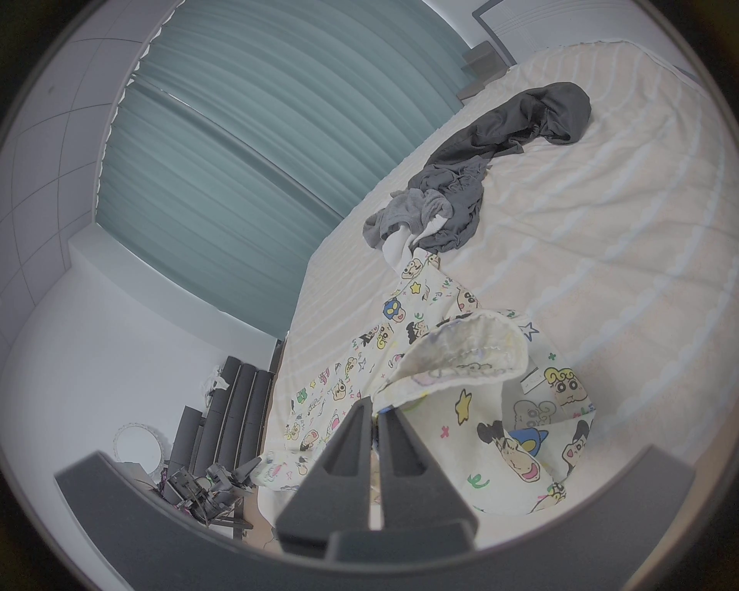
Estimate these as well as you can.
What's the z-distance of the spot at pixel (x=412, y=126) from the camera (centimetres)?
Close to 109.9 cm.

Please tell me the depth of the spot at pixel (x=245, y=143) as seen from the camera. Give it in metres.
It's roughly 1.030 m from the lens.

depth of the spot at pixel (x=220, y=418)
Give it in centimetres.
Roughly 132.6 cm.

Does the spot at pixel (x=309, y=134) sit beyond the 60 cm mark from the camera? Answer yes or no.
yes

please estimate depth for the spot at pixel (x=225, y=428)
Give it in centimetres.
Depth: 129.2 cm.

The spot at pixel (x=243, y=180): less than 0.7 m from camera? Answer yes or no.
no

